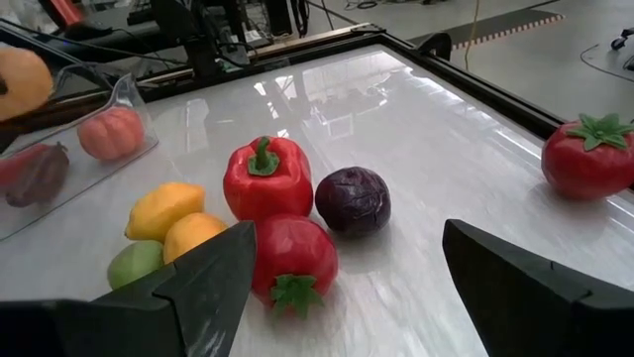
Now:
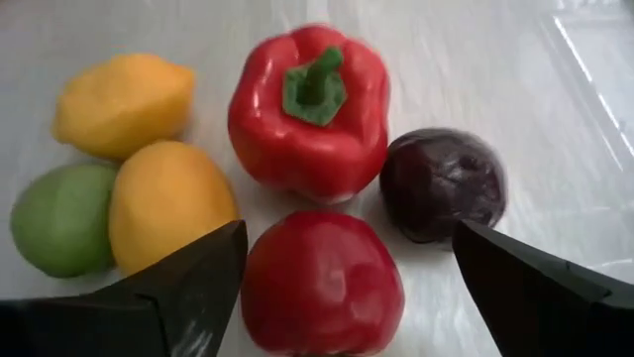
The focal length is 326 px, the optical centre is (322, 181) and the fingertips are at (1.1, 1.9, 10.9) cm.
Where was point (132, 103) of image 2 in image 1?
[171, 203]
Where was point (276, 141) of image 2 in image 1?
[248, 187]
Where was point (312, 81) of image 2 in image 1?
[258, 156]
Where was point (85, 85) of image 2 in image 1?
[145, 201]
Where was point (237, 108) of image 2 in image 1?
[226, 180]
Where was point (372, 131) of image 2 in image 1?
[296, 172]
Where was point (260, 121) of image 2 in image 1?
[238, 181]
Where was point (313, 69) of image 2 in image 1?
[258, 150]
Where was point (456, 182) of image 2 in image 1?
[346, 185]
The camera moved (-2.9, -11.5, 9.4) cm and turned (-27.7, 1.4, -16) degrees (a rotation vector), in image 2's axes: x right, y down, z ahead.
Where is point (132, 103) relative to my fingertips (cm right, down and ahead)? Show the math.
In image 1: (171, 203)
Lens distortion: small
Corrected for the turn = (171, 203) rotated by (27.7, -1.4, 16) degrees = (165, -14)
Disparity in y = -14 - 103 = -117 px
Pixels from centre = -14 - 181 = -195 px
Depth = (focal length * move down - pixels from centre * move ahead) / disparity = (326 * (-11.5) - (-195) * 9.4) / (-117) = (-3749 - (-1833)) / (-117) = -1916 / (-117) = 16.4 cm
Right of the camera ≈ -9.7 cm
Down from the camera ≈ -4.0 cm
From the fingertips = (right, down, depth) - fingertips = (-9.7, -4.0, 16.4) - (1.1, 1.9, 10.9) = (-10.8, -5.9, 5.5) cm
Between the fingers? no
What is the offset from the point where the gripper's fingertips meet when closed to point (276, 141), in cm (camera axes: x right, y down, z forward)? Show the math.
In image 1: (248, 187)
Lens distortion: small
Corrected for the turn = (248, 187) rotated by (27.7, -1.4, 16) degrees = (255, -7)
Disparity in y = -7 - 141 = -148 px
Pixels from centre = -7 - 181 = -188 px
Depth = (focal length * move down - pixels from centre * move ahead) / disparity = (326 * (-11.5) - (-188) * 9.4) / (-148) = (-3749 - (-1767.2)) / (-148) = -1981.8 / (-148) = 13.4 cm
Right of the camera = (x - centre x) * depth / focal length = (276 - 322) * 13.4 / 326 = -1.9 cm
Down from the camera = (y - centre y) * depth / focal length = (141 - 181) * 13.4 / 326 = -1.6 cm
From the fingertips = (right, down, depth) - fingertips = (-1.9, -1.6, 13.4) - (1.1, 1.9, 10.9) = (-3.0, -3.5, 2.5) cm
Between the fingers? no
